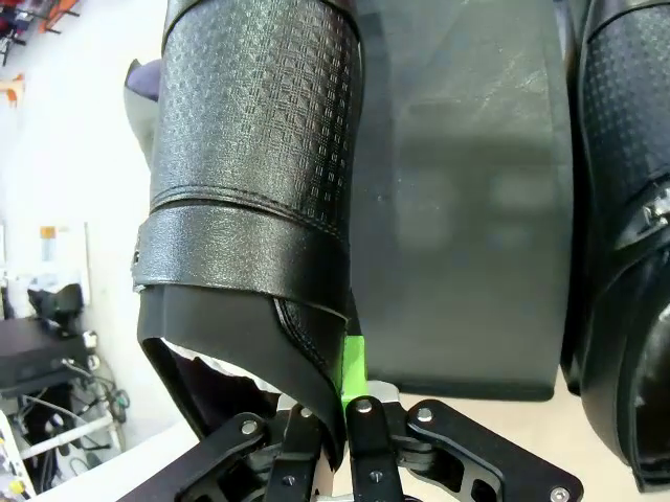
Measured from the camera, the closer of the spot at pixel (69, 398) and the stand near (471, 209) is the stand near (471, 209).
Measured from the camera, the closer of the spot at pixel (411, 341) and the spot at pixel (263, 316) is the spot at pixel (263, 316).
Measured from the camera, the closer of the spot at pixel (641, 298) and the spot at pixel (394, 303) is the spot at pixel (641, 298).
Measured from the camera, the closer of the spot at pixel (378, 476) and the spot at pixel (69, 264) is the spot at pixel (378, 476).
